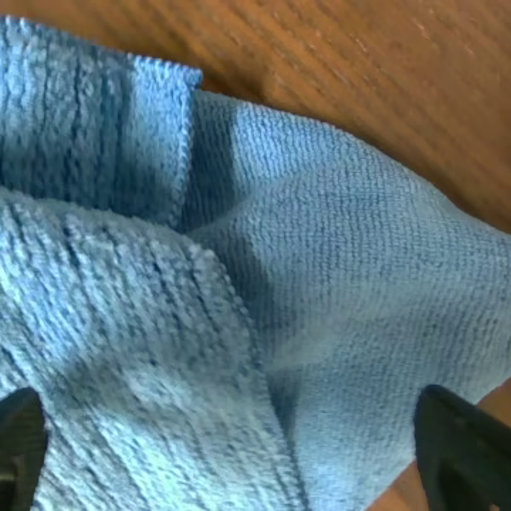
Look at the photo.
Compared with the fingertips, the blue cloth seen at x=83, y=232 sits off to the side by 31 millimetres to the left.
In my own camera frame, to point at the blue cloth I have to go up.
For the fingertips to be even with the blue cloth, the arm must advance 23 millimetres.
